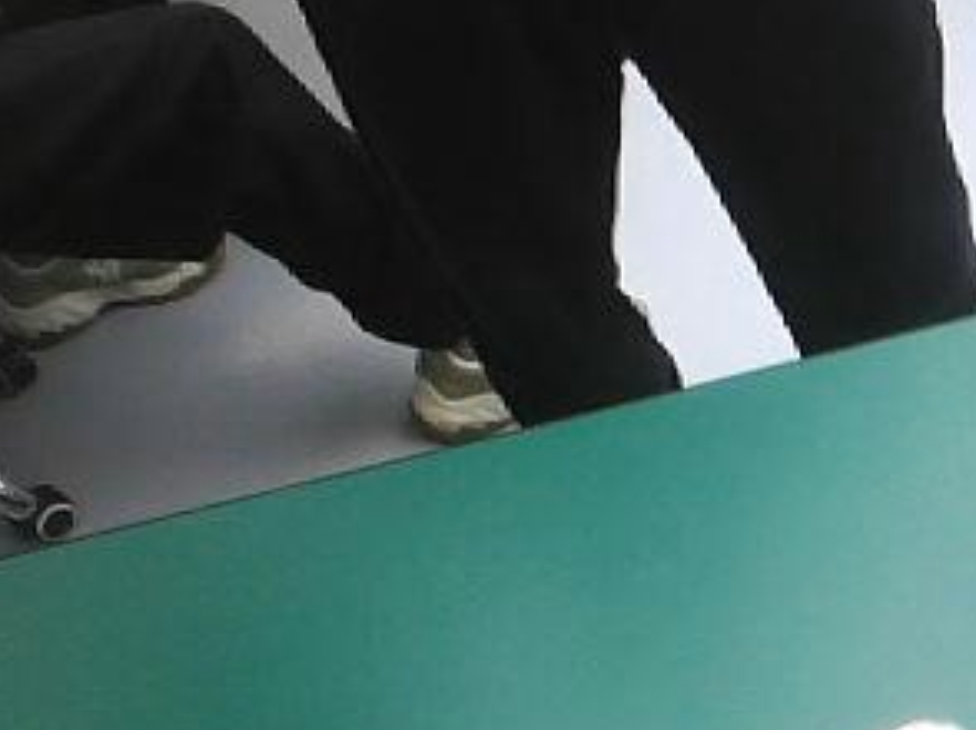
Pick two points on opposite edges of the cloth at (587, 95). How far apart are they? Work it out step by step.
True span: about 34.8 cm
Edges: (375, 149), (932, 8)
Span in the image = sqrt((932 - 375)^2 + (149 - 8)^2) = 575 px
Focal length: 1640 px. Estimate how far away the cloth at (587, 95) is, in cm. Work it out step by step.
Depth = focal length * true span / span in the image = 1640 * 34.8 / 575 = 99.3 cm
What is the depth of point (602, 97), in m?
1.029
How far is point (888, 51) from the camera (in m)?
0.963
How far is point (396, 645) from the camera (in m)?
0.669
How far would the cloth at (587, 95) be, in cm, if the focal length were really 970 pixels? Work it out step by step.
Depth = focal length * true span / span in the image = 970 * 34.8 / 575 = 58.7 cm
